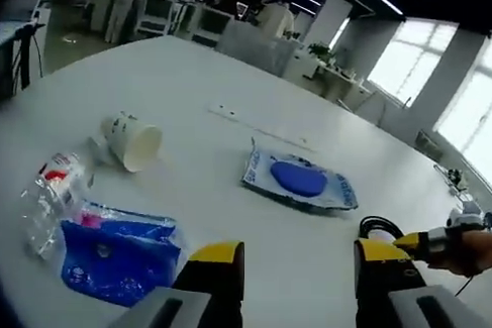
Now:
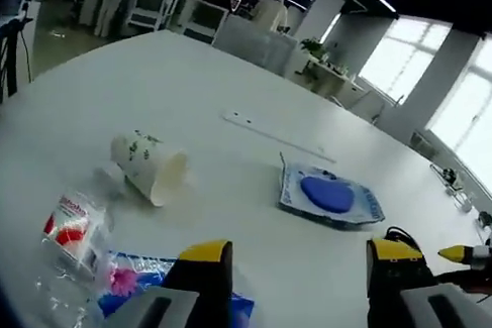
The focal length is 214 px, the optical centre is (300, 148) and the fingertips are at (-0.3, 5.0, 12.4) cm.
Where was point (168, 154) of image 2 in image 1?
[140, 127]
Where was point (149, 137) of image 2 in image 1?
[130, 116]
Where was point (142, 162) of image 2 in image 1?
[120, 134]
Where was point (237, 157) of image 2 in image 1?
[213, 142]
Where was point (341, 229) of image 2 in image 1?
[308, 212]
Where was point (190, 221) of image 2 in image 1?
[157, 187]
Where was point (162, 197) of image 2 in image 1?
[135, 165]
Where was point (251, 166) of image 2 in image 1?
[224, 149]
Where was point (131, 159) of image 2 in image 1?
[113, 132]
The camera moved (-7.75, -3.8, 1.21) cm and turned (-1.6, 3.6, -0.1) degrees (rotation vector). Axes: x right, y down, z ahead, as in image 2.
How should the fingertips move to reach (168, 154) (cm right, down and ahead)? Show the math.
Match in image 1: (140, 127)
Lens distortion: too large to triangulate
Estimated depth ≈ 18.4 cm
Right of the camera ≈ -13.2 cm
Down from the camera ≈ 0.6 cm
Offset = (right, down, depth) − fingertips = (-13.2, 0.6, 18.4) − (-0.3, 5.0, 12.4) = (-12.9, -4.4, 6.0) cm
Would closing now pinch that exact spot? no
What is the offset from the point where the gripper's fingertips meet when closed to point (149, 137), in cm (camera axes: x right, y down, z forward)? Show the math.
Match in image 1: (130, 116)
Lens distortion: too large to triangulate
Estimated depth ≈ 19.0 cm
Right of the camera ≈ -16.5 cm
Down from the camera ≈ -1.2 cm
Offset = (right, down, depth) − fingertips = (-16.5, -1.2, 19.0) − (-0.3, 5.0, 12.4) = (-16.2, -6.2, 6.6) cm
Would closing now pinch that exact spot? no
